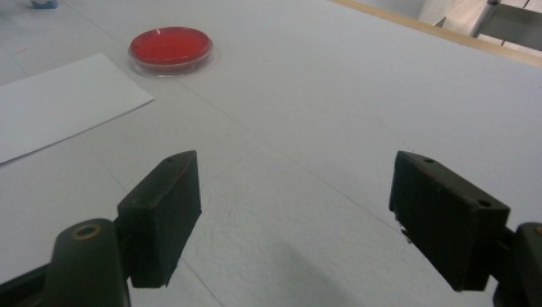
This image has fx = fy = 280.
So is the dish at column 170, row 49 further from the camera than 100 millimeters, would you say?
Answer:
Yes.
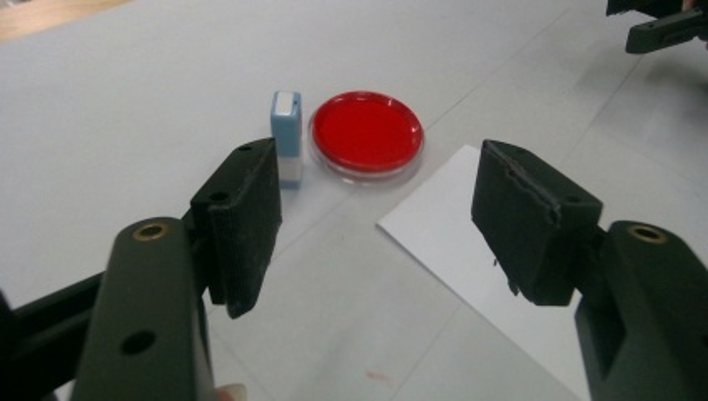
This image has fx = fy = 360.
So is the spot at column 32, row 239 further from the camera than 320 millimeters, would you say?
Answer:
No.
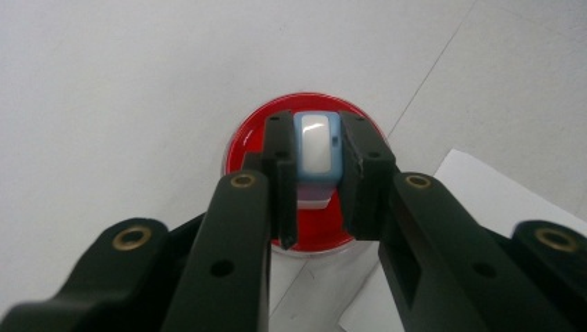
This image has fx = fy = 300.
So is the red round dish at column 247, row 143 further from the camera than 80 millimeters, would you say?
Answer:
Yes.
